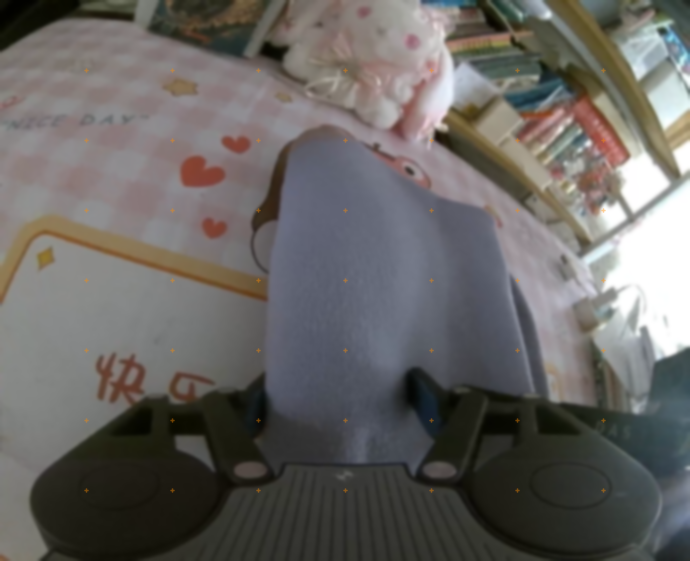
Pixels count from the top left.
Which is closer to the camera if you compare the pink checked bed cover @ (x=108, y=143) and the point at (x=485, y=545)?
The point at (x=485, y=545).
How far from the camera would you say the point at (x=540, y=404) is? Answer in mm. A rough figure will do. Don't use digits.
Eighty-two millimetres.
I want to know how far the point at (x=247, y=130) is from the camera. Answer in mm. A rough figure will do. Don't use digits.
Two hundred forty-two millimetres.
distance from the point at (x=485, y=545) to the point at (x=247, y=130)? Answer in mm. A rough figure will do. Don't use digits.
Two hundred ninety-six millimetres.
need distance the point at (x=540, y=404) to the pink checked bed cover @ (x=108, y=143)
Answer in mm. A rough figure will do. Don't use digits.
Two hundred ninety-three millimetres.
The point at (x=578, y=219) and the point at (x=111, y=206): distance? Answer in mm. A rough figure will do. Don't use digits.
Seven hundred seventy millimetres.
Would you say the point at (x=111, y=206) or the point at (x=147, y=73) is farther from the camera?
The point at (x=147, y=73).
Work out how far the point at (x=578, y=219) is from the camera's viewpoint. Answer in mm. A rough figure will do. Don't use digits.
Five hundred fifty millimetres.
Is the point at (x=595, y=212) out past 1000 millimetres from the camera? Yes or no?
No.
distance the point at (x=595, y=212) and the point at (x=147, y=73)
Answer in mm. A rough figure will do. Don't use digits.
Eight hundred seven millimetres.
